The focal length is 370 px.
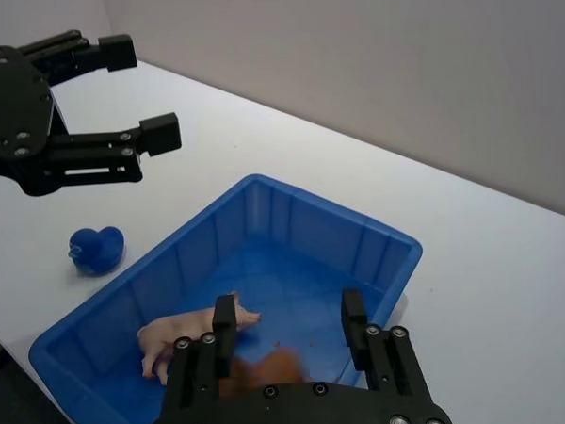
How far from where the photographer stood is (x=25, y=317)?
0.33m

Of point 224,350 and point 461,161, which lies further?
point 461,161

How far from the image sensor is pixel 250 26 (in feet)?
2.03

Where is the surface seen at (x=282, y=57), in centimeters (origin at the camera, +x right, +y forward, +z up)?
(0.1, 61.1, 25.7)

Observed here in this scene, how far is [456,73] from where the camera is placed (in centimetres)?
47.7

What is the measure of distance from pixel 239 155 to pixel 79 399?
380 mm

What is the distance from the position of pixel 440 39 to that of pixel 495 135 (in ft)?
0.48

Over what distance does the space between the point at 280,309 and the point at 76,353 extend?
16.0cm

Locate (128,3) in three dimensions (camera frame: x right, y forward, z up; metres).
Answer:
(-0.320, 0.759, 0.433)

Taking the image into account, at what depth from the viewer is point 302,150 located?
54.8cm

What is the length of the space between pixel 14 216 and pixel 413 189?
0.49m

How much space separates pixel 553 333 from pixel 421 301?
0.379 ft

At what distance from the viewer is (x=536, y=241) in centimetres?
41.8

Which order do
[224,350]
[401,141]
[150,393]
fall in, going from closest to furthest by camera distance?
[224,350], [150,393], [401,141]

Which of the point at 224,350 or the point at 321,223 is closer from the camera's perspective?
the point at 224,350

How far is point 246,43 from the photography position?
0.64 m

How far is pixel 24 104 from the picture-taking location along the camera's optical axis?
0.18 m

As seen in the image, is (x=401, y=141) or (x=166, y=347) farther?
(x=401, y=141)

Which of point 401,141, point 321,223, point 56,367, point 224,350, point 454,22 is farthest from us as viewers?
point 401,141

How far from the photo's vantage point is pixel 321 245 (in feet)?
1.19

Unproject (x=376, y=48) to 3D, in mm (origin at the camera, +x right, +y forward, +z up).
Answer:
(132, 519, 231)

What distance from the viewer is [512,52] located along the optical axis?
17.08 inches

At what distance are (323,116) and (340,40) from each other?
0.12 meters
